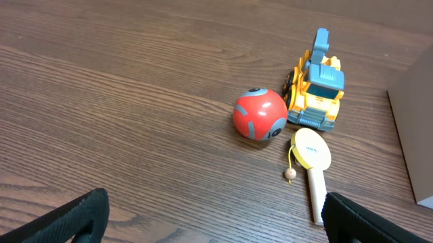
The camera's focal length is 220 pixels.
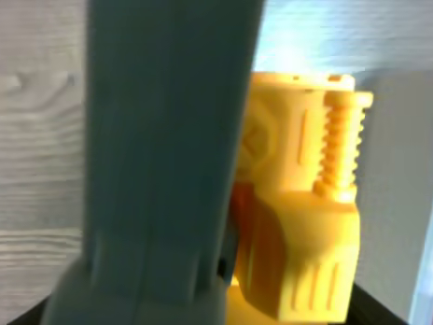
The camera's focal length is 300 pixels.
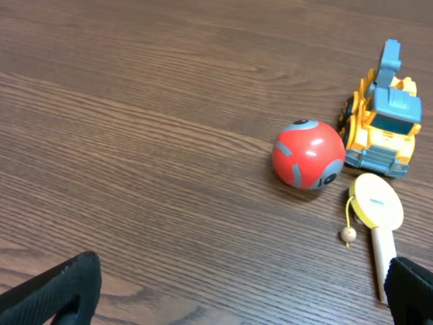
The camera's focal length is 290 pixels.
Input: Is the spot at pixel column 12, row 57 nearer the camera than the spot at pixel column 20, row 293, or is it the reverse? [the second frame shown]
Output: The spot at pixel column 12, row 57
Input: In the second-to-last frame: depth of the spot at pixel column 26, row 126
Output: Approximately 228 millimetres
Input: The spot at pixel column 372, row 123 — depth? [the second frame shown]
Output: Approximately 227 millimetres
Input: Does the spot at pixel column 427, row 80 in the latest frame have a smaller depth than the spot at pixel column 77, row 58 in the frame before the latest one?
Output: No
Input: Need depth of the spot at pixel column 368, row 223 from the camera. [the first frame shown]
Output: Approximately 68 millimetres
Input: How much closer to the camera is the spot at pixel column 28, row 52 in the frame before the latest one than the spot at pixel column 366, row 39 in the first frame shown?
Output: 232 millimetres
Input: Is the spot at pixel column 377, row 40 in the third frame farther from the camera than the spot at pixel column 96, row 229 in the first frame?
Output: Yes
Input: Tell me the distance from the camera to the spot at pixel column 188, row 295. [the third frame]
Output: Approximately 198 millimetres
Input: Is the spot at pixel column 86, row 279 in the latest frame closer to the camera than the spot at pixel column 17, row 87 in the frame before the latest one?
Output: Yes
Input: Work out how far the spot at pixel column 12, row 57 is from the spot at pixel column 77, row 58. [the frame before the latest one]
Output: Approximately 46 millimetres
